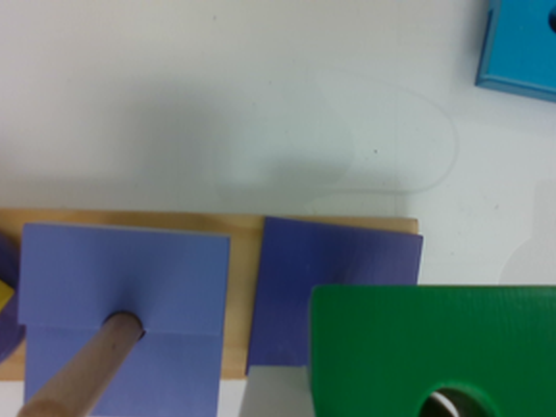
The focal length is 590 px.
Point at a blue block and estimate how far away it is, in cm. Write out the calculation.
Pixel: (83, 273)
Edges: (20, 316), (221, 328)
Size in pixels = √((221 − 20)² + (328 − 316)²) = 201 px
Actual size ≈ 7.5 cm
Depth = focal length × actual size ÷ size in pixels = 590 × 7.5 ÷ 201 = 22.0 cm
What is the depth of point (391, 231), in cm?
31.3
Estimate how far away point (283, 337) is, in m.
0.293
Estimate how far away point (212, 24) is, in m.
0.313
